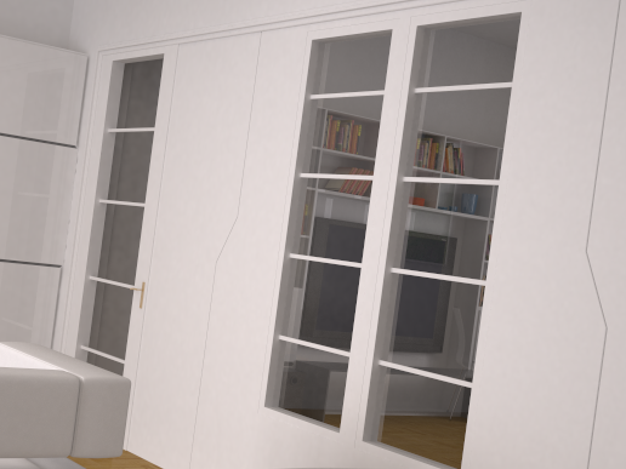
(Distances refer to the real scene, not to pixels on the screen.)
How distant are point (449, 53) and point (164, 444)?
9.20ft

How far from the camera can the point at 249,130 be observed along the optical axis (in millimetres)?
5713

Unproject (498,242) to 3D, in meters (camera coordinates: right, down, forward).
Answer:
(0.72, 0.03, 4.24)

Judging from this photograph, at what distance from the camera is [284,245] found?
17.6 ft

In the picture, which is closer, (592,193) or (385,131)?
(592,193)

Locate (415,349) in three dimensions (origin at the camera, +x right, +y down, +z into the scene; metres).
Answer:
(0.44, 0.49, 4.60)

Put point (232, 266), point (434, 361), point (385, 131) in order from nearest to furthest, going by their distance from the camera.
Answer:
point (434, 361) < point (385, 131) < point (232, 266)

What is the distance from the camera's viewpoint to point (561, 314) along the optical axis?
3958 mm

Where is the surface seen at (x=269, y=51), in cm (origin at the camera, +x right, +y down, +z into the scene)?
(-23, -96, 564)

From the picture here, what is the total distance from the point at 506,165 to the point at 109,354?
403cm

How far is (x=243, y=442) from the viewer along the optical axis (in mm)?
5441

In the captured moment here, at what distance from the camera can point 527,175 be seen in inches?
164

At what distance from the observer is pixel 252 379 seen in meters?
5.43

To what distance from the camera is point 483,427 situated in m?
4.19

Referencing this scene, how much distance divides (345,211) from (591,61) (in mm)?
1483

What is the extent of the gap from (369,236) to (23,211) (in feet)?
10.5

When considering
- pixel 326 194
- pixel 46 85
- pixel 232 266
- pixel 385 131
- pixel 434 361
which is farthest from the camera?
pixel 46 85

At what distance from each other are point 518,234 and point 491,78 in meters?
0.69

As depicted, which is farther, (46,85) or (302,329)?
(46,85)

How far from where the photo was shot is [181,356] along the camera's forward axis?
236 inches

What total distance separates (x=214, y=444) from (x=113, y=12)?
311 cm

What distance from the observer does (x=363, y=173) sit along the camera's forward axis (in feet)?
16.4

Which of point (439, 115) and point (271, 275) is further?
point (271, 275)
